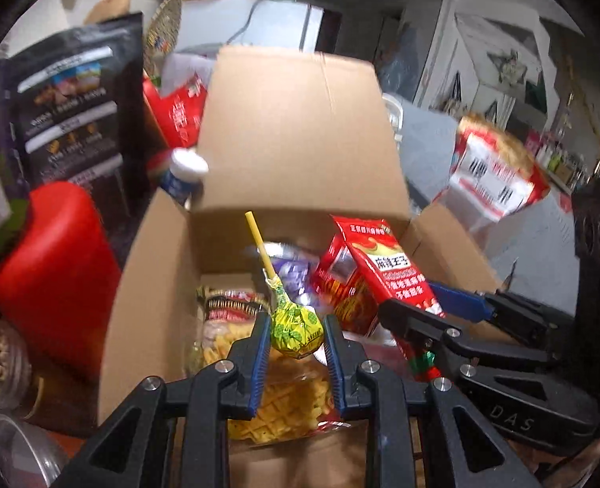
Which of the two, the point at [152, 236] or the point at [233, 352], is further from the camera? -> The point at [152, 236] is more distant.
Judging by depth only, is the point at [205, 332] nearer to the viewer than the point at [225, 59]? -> Yes.
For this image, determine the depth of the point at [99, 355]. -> Estimated at 0.112 m.
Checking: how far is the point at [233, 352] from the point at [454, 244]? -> Around 0.220 m, point to point.
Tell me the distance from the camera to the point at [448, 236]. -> Around 0.213 m.
